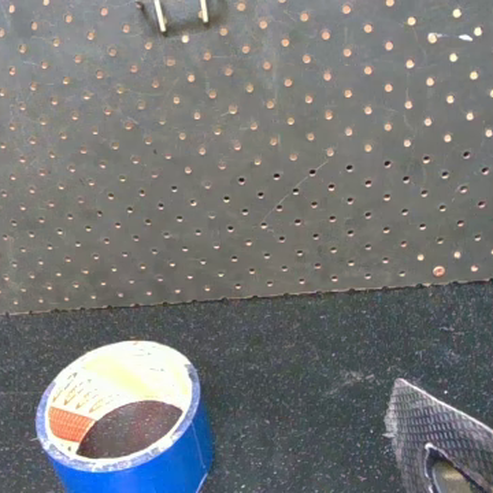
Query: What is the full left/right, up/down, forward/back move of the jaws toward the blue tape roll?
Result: Left by 0.8 centimetres / down by 11.9 centimetres / forward by 6.6 centimetres.
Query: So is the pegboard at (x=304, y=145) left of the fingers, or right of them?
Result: Right.
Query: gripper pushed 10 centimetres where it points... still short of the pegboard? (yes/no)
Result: Yes.
